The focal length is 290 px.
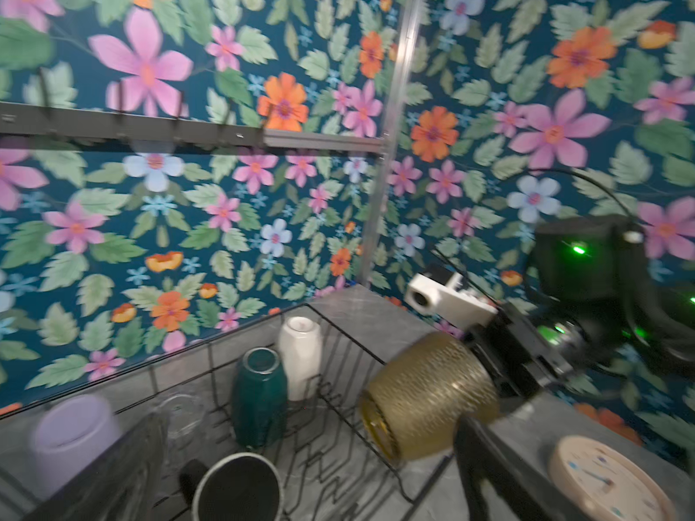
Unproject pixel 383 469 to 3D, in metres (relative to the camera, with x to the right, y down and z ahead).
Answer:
(0.050, 0.284, 0.430)

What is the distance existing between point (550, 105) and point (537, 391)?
584mm

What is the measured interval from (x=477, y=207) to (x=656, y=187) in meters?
0.27

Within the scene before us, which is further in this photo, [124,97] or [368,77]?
[368,77]

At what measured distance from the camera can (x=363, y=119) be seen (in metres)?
0.76

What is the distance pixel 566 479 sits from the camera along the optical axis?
45.3cm

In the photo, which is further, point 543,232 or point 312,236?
point 312,236

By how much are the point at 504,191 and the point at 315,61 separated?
48.4 cm

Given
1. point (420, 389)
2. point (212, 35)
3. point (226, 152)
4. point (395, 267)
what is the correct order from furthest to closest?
point (395, 267) → point (226, 152) → point (212, 35) → point (420, 389)

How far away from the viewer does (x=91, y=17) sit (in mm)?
337

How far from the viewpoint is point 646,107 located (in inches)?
21.31

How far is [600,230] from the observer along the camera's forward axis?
0.27m

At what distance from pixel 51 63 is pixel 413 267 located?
0.82 meters

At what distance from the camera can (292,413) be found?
0.46 metres

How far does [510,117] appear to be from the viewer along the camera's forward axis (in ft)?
2.17

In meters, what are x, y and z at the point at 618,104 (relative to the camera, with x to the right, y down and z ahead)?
(0.451, -0.246, 0.559)

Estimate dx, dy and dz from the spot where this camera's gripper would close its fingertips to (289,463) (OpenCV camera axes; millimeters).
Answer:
(-72, 220, 313)

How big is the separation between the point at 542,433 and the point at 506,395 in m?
0.41

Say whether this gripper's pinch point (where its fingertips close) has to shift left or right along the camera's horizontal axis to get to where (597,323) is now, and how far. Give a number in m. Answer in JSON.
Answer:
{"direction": "right", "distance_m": 0.226}

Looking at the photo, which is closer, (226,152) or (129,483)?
(129,483)

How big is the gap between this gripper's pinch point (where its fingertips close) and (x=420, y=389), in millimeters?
131

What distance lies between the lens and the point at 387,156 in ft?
2.77

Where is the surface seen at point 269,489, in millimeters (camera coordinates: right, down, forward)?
(-74, 202, 264)

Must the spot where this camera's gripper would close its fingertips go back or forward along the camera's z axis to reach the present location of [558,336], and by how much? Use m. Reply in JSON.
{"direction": "forward", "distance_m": 0.182}

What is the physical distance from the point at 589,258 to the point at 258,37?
559 millimetres

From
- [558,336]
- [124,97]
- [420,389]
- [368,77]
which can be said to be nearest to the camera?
[420,389]

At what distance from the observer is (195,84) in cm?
45.2
